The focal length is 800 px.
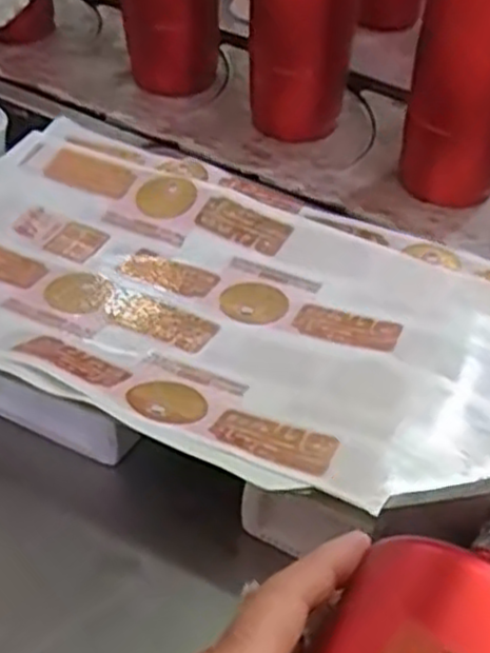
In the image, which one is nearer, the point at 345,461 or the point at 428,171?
the point at 345,461

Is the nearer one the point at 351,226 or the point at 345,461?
the point at 345,461

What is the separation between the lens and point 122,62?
76.8 cm

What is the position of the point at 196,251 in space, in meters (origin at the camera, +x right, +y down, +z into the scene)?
(-0.030, -0.046, 0.510)

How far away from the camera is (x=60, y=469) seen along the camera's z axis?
44.4cm

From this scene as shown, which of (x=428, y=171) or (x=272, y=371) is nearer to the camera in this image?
(x=272, y=371)

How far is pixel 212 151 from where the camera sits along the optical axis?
2.142ft

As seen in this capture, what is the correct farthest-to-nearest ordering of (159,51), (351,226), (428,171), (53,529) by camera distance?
(159,51) > (428,171) > (351,226) > (53,529)

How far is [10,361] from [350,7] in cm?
39.5

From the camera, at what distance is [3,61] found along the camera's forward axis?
2.417 ft

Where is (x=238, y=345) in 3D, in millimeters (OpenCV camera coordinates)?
(-3, 12, 445)

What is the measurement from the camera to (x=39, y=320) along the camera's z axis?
456 millimetres

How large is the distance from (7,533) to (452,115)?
41.0 centimetres

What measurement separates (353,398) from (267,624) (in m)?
0.181

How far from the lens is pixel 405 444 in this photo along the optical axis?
14.99 inches

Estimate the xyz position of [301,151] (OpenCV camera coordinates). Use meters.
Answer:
(0.047, -0.141, 0.660)

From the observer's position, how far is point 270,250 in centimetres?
50.9

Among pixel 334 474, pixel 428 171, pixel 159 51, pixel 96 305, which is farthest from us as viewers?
pixel 159 51

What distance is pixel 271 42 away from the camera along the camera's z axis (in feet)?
2.117

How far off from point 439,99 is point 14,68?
37.7cm

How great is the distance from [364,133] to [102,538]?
1.417ft

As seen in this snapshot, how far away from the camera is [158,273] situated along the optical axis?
494mm

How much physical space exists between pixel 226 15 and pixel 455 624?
27.31 inches
